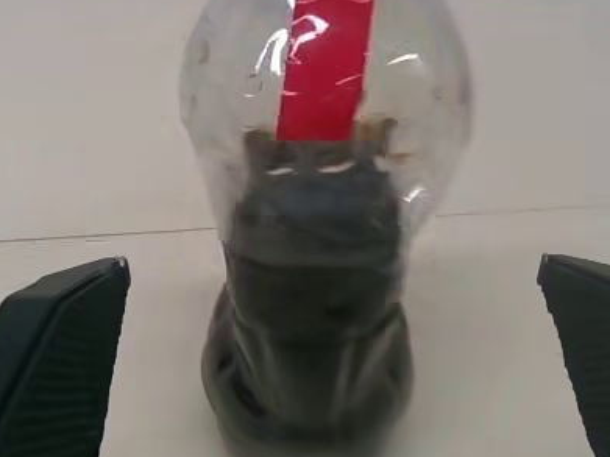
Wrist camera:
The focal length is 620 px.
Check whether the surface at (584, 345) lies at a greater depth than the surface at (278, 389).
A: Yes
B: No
B
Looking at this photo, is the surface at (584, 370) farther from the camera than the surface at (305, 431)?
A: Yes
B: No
B
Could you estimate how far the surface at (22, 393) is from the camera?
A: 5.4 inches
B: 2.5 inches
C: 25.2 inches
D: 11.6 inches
B
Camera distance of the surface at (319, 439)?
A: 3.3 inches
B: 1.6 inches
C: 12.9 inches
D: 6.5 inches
D
